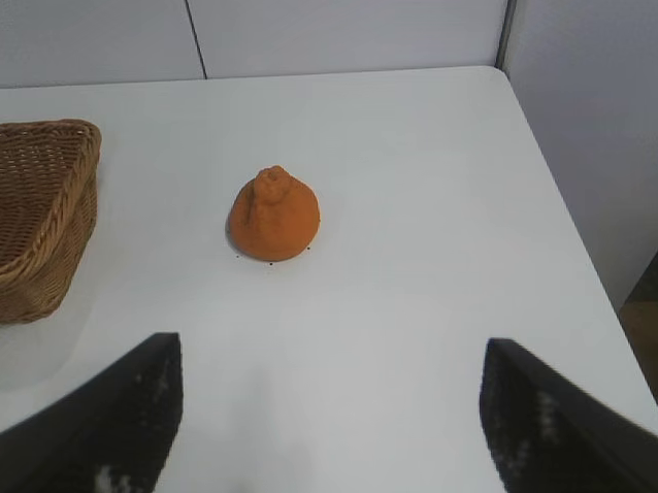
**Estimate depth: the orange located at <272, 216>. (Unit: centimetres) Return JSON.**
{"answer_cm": 45.4}

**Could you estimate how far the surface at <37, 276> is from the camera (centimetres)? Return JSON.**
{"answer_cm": 39.1}

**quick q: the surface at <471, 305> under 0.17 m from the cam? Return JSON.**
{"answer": false}

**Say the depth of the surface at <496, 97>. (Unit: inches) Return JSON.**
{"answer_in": 25.4}

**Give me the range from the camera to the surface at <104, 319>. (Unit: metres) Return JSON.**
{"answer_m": 0.440}

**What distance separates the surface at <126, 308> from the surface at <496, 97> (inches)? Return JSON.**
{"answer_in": 19.1}

